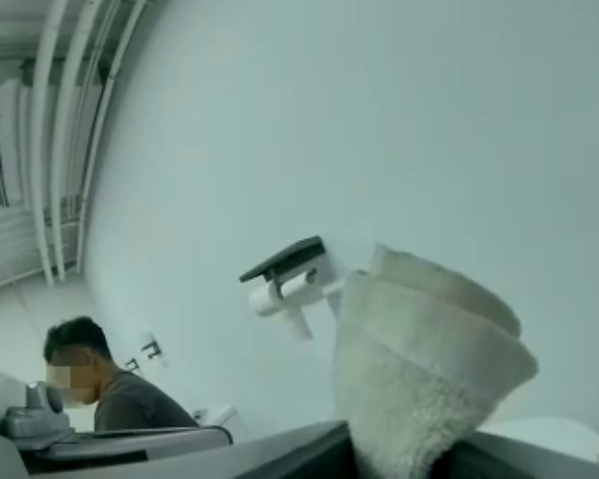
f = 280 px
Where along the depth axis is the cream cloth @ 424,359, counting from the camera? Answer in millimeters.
67
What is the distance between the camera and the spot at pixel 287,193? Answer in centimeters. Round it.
82
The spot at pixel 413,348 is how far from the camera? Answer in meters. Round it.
0.07
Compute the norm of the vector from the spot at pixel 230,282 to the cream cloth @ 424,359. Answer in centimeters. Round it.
108
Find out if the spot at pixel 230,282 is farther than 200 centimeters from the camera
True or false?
false
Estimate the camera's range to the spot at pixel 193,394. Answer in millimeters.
1689
